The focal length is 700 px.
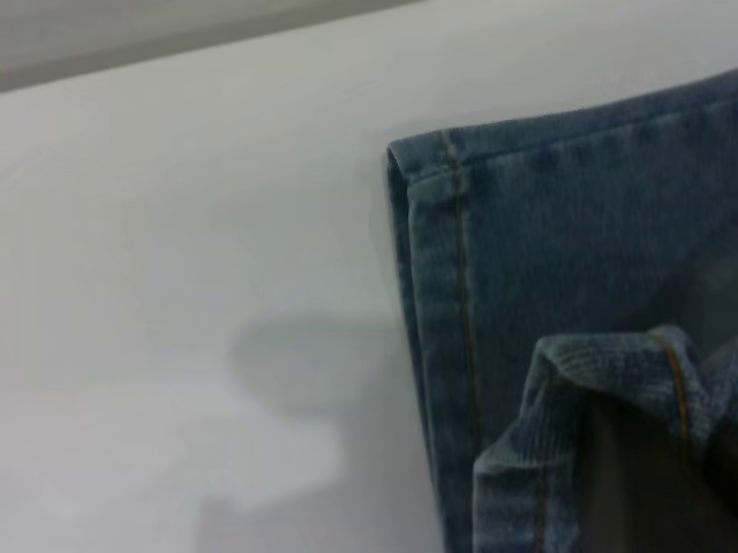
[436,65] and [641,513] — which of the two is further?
[436,65]

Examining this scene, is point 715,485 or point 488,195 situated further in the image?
point 488,195

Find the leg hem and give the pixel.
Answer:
(577, 380)

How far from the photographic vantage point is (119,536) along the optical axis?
0.217m

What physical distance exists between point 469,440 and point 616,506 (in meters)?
0.133

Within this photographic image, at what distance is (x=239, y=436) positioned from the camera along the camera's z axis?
0.741ft

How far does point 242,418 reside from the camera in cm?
22.7

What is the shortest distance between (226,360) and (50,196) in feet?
0.275

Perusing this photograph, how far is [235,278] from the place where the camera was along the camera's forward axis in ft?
0.783

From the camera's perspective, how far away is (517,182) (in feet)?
0.785

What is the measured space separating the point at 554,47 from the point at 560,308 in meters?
0.102

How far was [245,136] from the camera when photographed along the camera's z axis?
25.2cm

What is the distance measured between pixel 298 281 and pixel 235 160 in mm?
50

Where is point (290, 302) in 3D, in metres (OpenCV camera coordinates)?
(-0.029, 0.006, 0.237)

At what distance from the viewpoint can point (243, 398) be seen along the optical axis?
0.229m

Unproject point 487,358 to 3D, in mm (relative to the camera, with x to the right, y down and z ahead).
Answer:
(36, 24, 227)

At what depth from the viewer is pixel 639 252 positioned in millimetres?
237

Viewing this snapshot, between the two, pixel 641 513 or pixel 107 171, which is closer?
pixel 641 513
